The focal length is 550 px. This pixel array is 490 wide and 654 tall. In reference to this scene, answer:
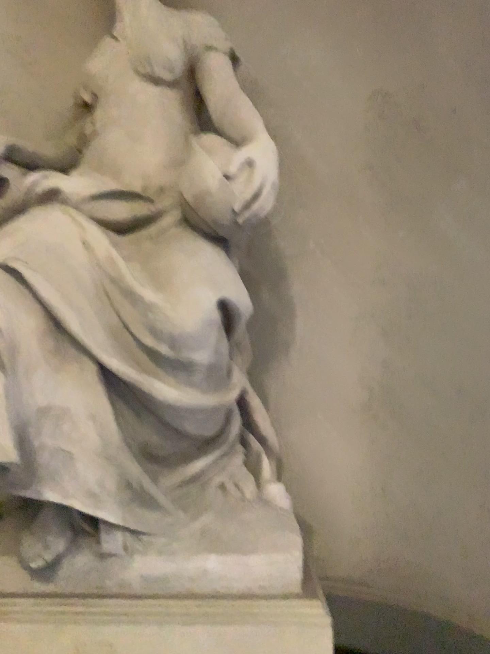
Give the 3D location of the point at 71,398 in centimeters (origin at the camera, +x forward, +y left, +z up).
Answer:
(180, 57, -24)

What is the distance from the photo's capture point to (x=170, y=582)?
188 cm

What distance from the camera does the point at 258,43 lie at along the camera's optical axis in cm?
319

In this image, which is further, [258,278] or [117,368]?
[258,278]

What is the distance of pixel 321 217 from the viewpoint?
2924 millimetres

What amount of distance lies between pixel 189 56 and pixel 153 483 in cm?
194

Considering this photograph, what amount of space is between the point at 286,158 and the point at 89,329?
1759 millimetres

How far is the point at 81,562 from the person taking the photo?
1905 mm

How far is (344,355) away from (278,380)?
0.39 meters

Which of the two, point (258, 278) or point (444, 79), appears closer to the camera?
point (444, 79)

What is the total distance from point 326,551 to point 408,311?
127 cm

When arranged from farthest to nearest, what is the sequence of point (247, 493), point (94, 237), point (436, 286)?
point (436, 286) → point (247, 493) → point (94, 237)

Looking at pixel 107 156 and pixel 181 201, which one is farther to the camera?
pixel 107 156

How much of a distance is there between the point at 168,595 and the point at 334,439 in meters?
1.20

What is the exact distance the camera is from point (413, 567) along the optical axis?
8.12ft

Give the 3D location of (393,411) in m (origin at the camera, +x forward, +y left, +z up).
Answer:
(2.61, -0.70, -0.41)

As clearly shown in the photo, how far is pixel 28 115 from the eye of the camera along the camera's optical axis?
10.1 feet

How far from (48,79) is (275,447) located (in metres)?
2.42

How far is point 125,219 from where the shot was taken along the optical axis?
2.10m

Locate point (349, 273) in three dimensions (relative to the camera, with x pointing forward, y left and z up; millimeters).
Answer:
(2814, -535, 267)

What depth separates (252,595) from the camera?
6.14ft

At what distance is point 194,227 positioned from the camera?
2.10 meters

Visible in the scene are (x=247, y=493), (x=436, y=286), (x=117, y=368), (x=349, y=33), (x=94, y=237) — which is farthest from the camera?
(x=349, y=33)
